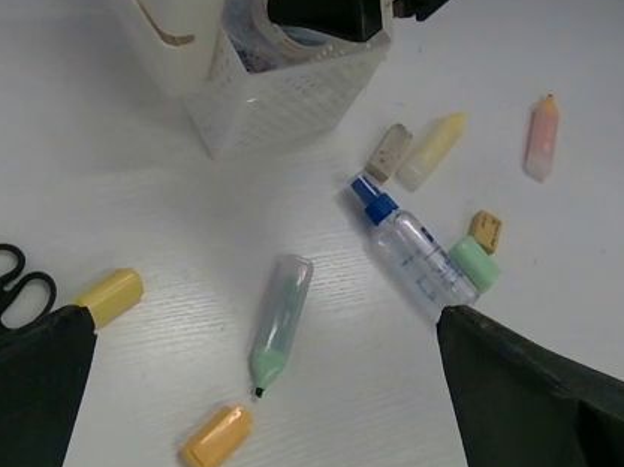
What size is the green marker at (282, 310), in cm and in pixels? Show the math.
Actual size ≈ 10.4 cm
Opposite edges: (257, 397), (298, 256)
Apparent size = sqrt((298 - 257)^2 + (397 - 256)^2) = 147 px
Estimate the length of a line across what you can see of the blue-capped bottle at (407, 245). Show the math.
Actual size ≈ 4.0 cm
Opposite edges: (386, 264), (427, 230)
Apparent size = sqrt((427 - 386)^2 + (264 - 230)^2) = 53 px
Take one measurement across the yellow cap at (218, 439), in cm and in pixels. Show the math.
Actual size ≈ 2.3 cm
Opposite edges: (204, 425), (232, 453)
Apparent size = sqrt((232 - 204)^2 + (453 - 425)^2) = 40 px
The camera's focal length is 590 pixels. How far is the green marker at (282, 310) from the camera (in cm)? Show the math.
Distance = focal length * actual size / apparent size = 590 * 10.4 / 147 = 41.7 cm
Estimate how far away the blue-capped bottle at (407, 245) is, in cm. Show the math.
Distance = focal length * actual size / apparent size = 590 * 4.0 / 53 = 44.5 cm
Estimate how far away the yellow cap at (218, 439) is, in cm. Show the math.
Distance = focal length * actual size / apparent size = 590 * 2.3 / 40 = 33.9 cm
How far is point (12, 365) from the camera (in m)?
0.108
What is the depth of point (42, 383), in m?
0.121
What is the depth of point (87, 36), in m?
0.447
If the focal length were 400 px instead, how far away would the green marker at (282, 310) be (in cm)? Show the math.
Distance = focal length * actual size / apparent size = 400 * 10.4 / 147 = 28.3 cm
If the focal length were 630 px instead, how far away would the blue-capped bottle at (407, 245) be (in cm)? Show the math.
Distance = focal length * actual size / apparent size = 630 * 4.0 / 53 = 47.5 cm
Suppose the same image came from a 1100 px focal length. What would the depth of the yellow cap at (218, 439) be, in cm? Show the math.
Distance = focal length * actual size / apparent size = 1100 * 2.3 / 40 = 63.2 cm
